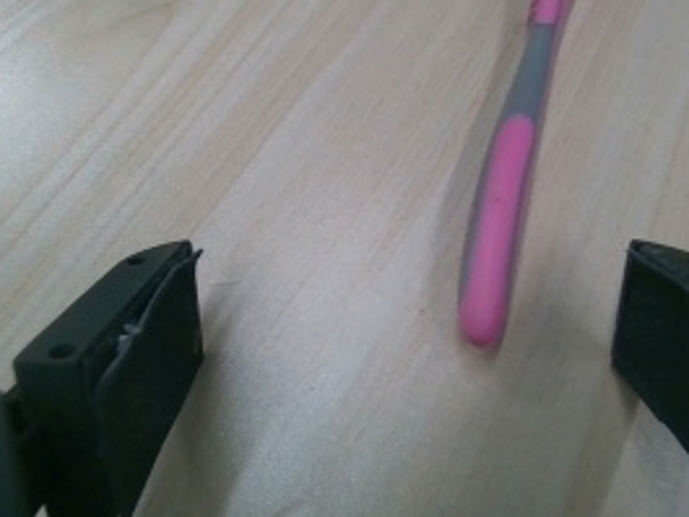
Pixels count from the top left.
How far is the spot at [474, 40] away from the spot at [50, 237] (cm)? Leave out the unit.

11.3

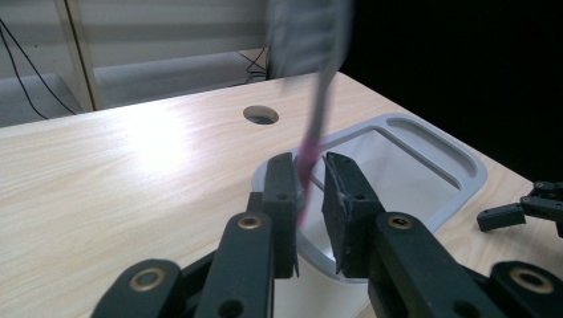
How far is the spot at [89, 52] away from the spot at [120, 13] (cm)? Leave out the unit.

20.8

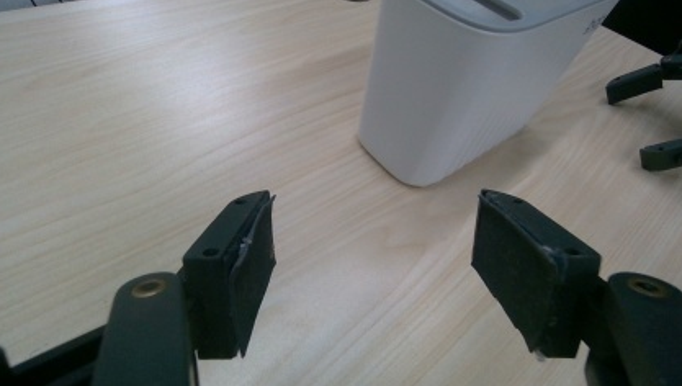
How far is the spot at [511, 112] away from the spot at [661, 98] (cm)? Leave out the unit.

25.2

